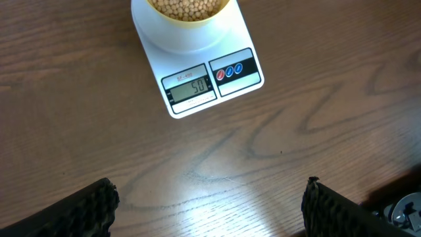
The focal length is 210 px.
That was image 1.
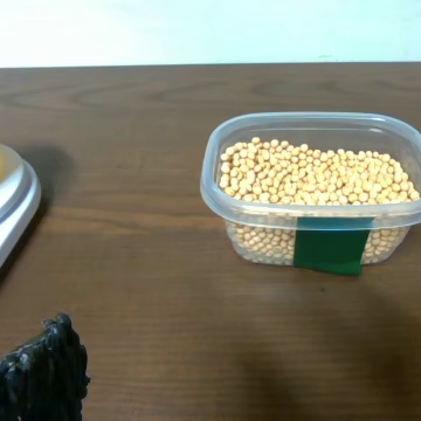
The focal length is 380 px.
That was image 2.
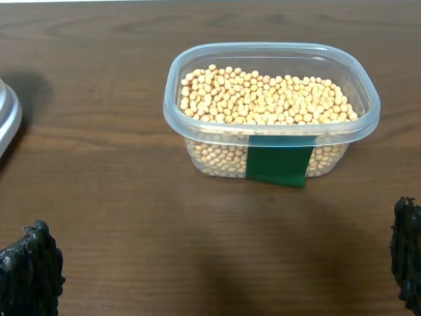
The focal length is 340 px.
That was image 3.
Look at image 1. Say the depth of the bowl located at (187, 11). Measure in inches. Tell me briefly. Maybe 10.8 in.
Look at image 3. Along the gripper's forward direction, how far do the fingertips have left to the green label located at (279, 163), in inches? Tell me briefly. The green label located at (279, 163): 5.9 in.
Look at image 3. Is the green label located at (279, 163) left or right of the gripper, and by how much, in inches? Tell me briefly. Something like 1.9 in to the right.
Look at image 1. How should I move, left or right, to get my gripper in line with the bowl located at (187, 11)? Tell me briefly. Should be left.
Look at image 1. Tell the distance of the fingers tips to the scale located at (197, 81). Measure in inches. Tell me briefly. Roughly 9.1 in.
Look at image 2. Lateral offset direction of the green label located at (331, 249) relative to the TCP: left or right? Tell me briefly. Right, I think.
